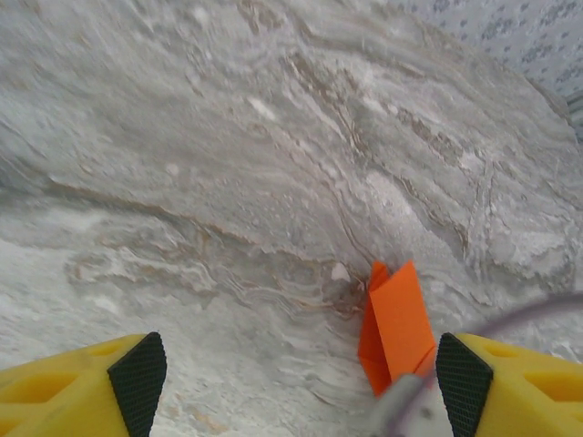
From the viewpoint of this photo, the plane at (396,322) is 0.322 meters away.
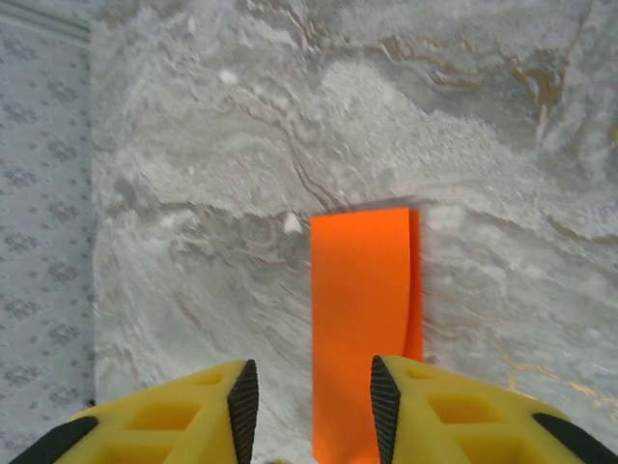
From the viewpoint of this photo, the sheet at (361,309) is 0.271 meters away.
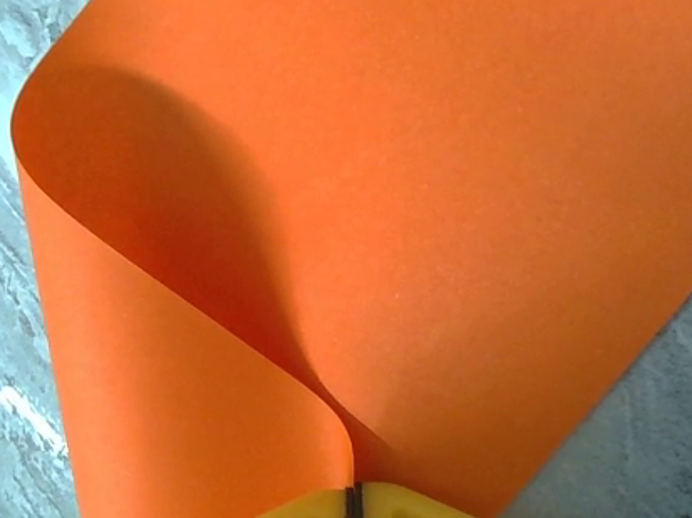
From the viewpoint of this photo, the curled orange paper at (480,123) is 0.082 meters away.
